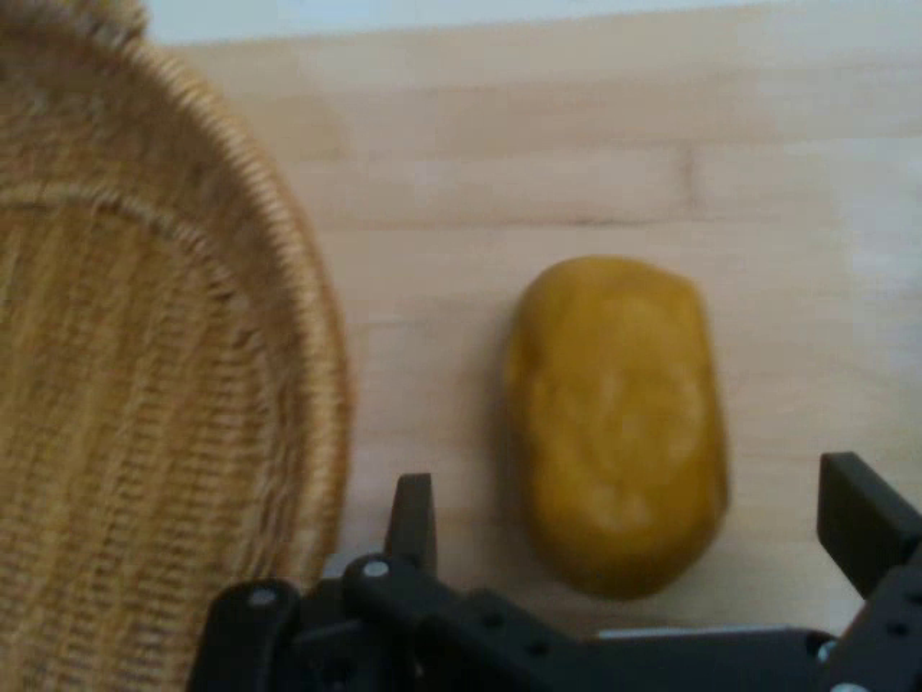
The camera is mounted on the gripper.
Input: Depth of the rounded yellow-orange vegetable @ (617, 423) from the viewer? Use cm.
Output: 21.4 cm
Input: gripper aperture needed for the rounded yellow-orange vegetable @ (617, 423)? Use cm.
Output: 5.2 cm
Input: Actual length of the rounded yellow-orange vegetable @ (617, 423), please. Use cm.
Output: 8.8 cm
